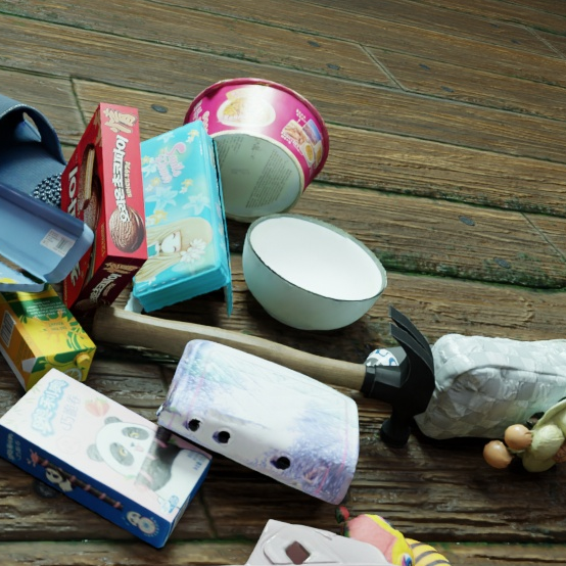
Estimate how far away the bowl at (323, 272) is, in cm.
99.0
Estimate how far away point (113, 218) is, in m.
0.85
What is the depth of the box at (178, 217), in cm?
99.0
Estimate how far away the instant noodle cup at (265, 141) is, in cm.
109.9
